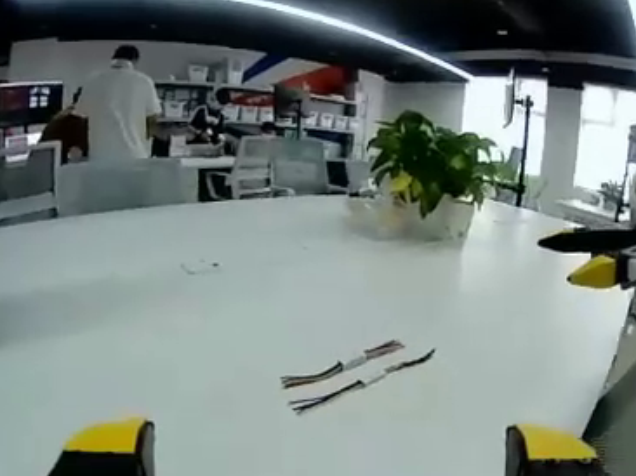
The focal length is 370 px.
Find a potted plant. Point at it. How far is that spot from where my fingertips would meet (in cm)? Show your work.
Where the fingertips would meet: pixel (328, 399), depth ≈ 12.4 cm
Potted plant: pixel (438, 172), depth ≈ 85.4 cm
Ahead = object depth - fingertip depth = 85.4 - 12.4 = 73.0 cm
Right of the fingertips ≈ 25.4 cm
Down from the fingertips ≈ -25.9 cm
Straight-line distance = sqrt(ahead^2 + right^2 + down^2) = sqrt(73.0^2 + 25.4^2 + (-25.9)^2) = 81.5 cm
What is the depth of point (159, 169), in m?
1.079
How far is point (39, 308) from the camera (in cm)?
39.7
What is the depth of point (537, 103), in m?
4.872
